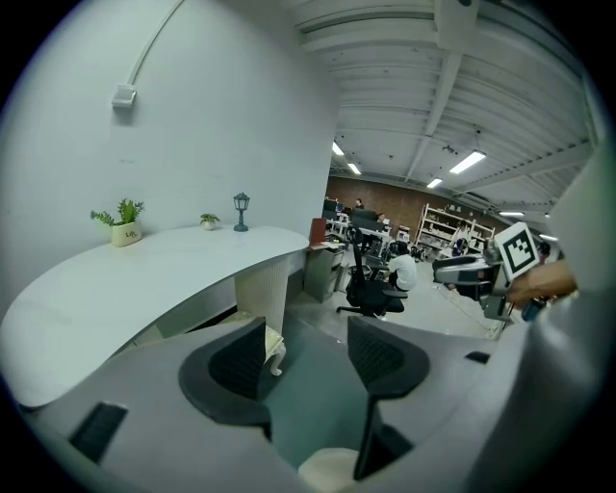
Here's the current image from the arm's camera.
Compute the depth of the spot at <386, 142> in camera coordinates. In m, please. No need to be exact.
2.73 metres

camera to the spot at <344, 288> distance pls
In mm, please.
2279 millimetres

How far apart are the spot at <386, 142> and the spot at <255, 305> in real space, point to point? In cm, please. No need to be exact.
400 centimetres

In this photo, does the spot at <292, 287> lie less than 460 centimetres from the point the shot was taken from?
Yes

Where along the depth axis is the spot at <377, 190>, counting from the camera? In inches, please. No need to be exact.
196 inches

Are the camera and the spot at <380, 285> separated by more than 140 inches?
No

